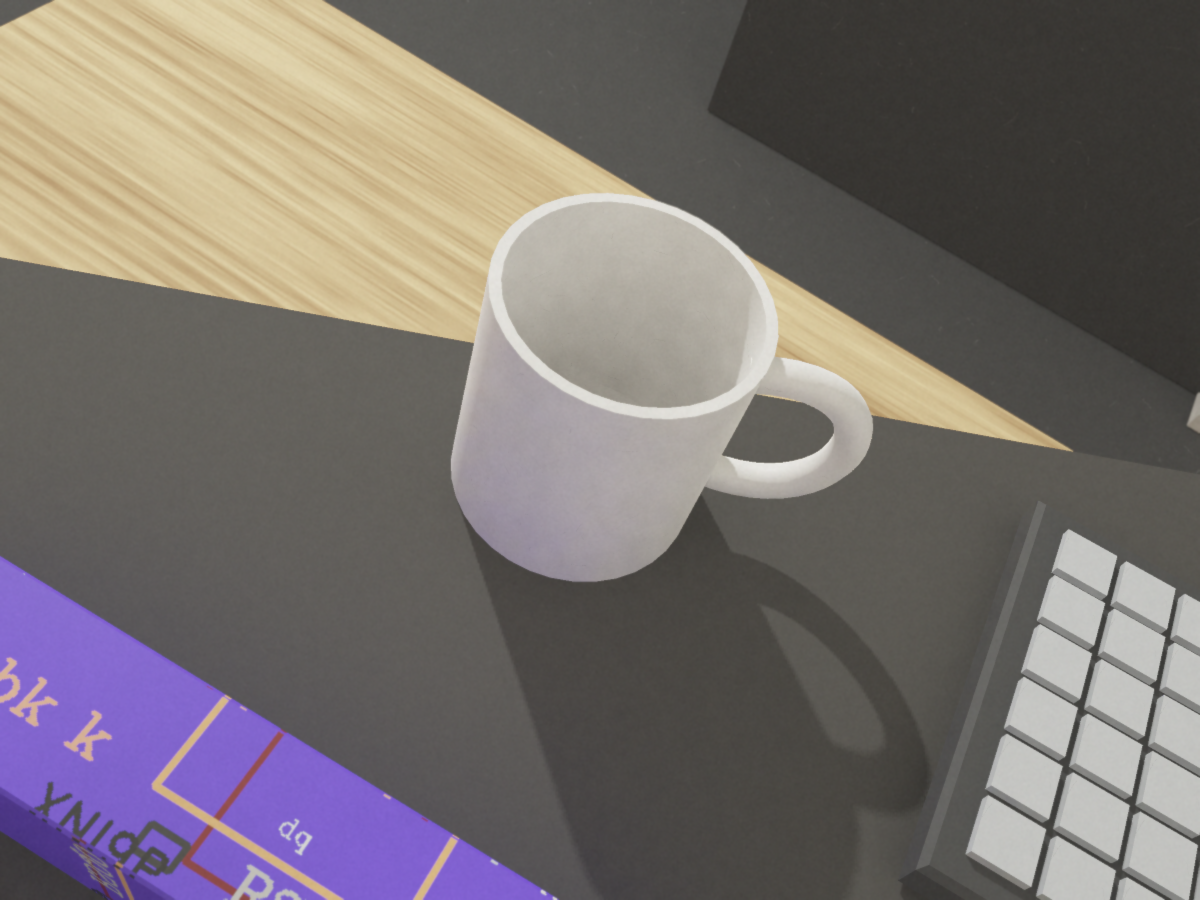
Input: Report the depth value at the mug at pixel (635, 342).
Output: It's about 12.9 inches away.
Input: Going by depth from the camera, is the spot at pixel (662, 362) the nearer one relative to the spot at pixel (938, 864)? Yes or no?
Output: no
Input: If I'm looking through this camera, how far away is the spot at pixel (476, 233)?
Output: Looks like 14.8 inches.
